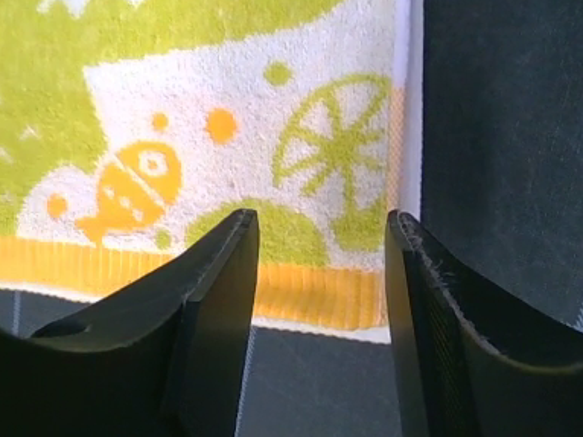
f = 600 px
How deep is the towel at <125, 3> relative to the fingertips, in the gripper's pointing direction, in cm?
The towel at <125, 3>: 8.8 centimetres.

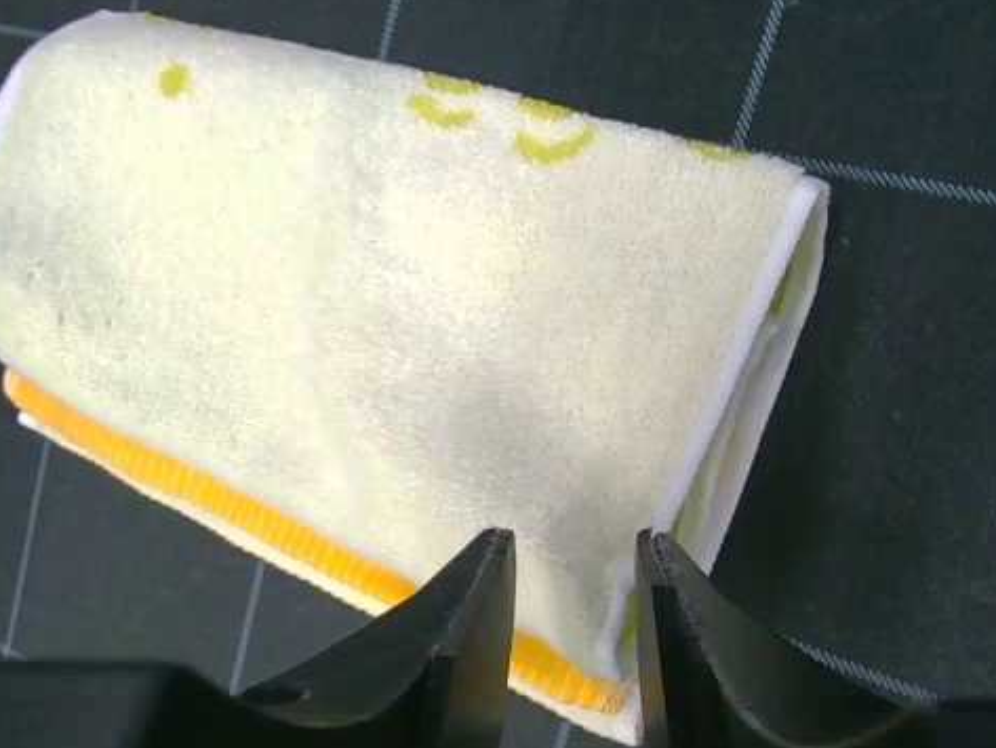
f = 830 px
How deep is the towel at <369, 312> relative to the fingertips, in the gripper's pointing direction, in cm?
The towel at <369, 312>: 7.9 centimetres.

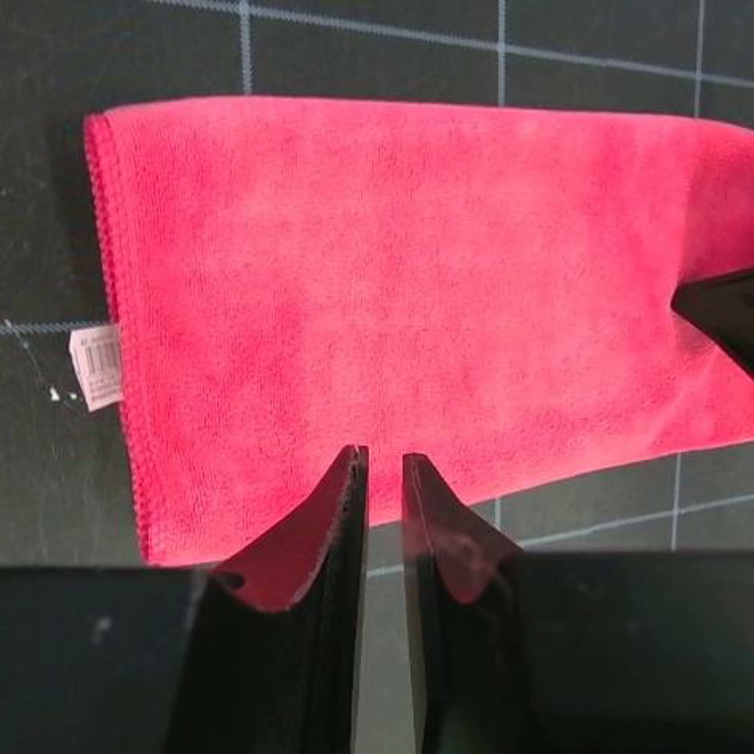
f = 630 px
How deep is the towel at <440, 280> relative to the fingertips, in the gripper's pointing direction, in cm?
The towel at <440, 280>: 10.5 centimetres.

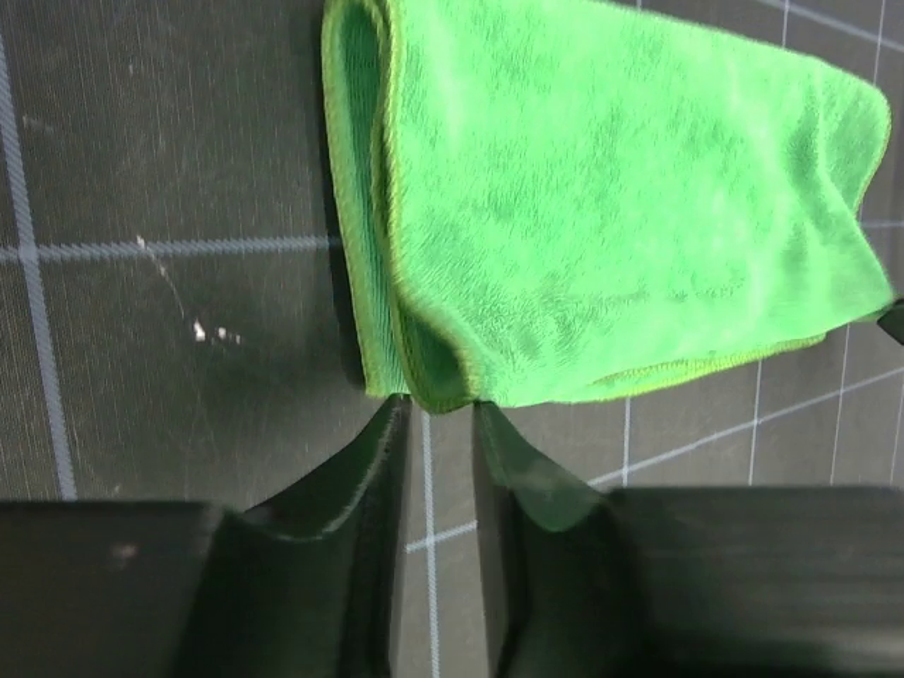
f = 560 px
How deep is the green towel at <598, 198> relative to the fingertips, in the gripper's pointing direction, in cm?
The green towel at <598, 198>: 8.6 centimetres.

